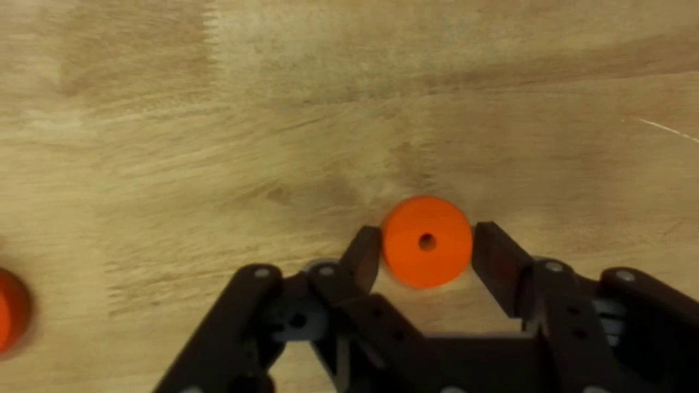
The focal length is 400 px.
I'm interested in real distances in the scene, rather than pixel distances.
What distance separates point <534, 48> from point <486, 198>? 6.6 centimetres
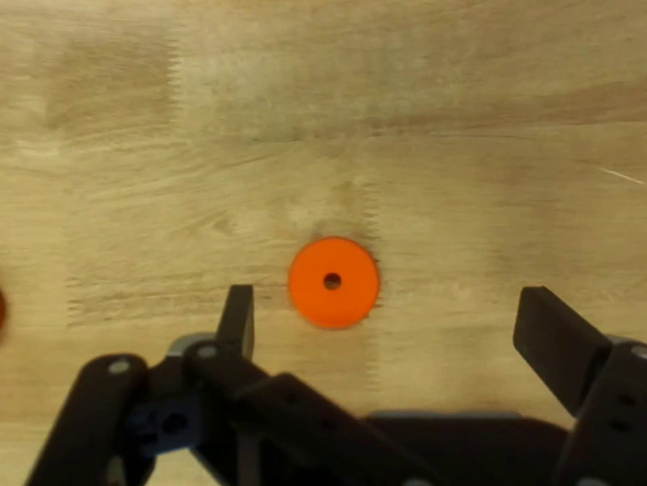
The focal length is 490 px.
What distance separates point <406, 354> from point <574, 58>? 14.2 centimetres
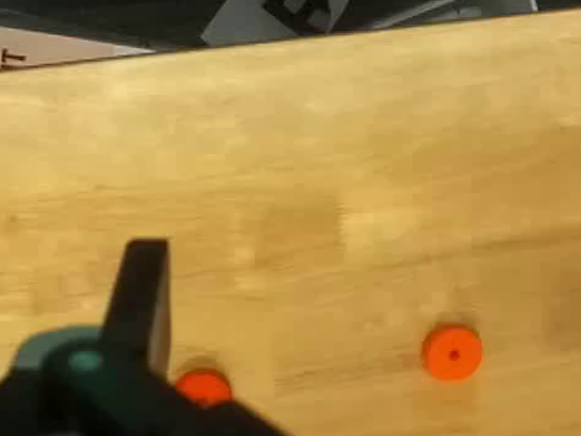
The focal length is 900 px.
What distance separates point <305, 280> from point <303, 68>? 13.2 centimetres
